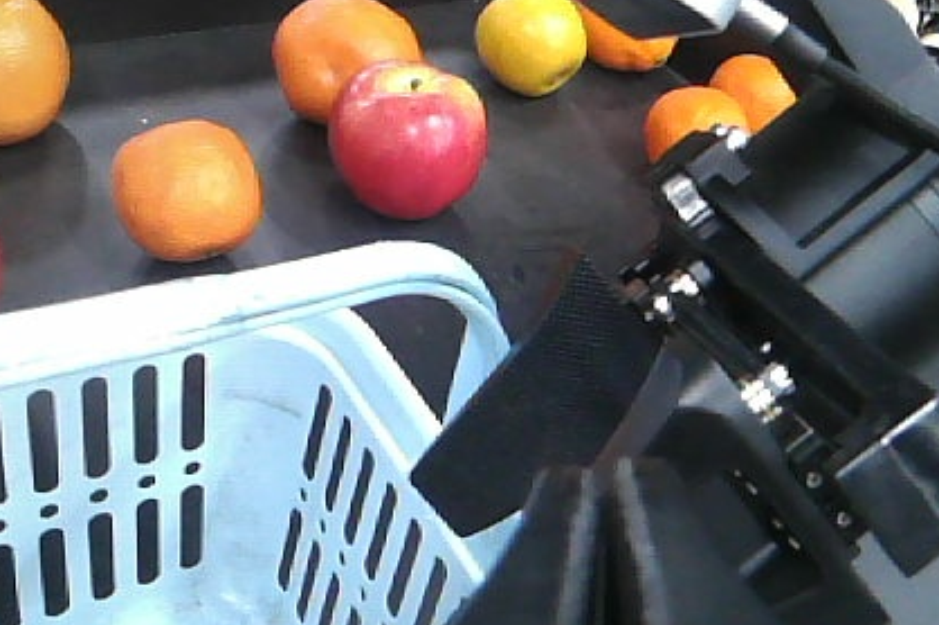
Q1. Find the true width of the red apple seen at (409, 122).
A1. 9.0cm

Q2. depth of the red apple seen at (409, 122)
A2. 64.0cm

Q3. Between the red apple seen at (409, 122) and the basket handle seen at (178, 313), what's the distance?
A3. 40.9cm

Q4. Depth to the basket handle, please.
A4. 24.2cm

